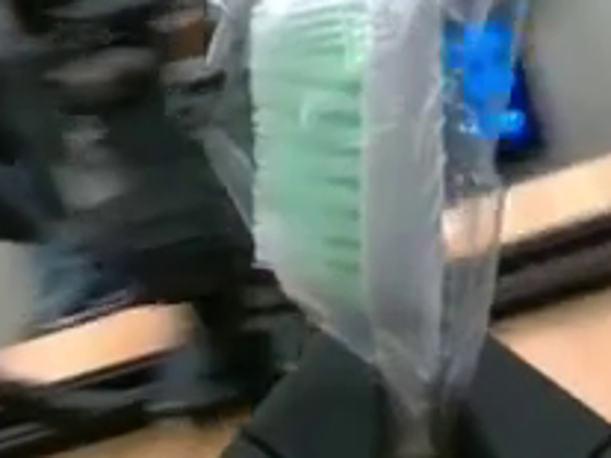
further back: the point at (181, 364) or the point at (39, 104) = point at (181, 364)
the point at (92, 361) camera range (cm) = 85.3
extra camera distance the point at (515, 202) compared to the point at (458, 370) (cm) = 73.5
less depth (the point at (81, 453) vs the point at (529, 107)) = point at (81, 453)
